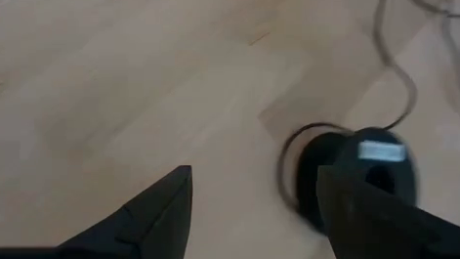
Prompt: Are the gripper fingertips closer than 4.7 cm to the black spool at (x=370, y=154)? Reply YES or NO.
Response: NO

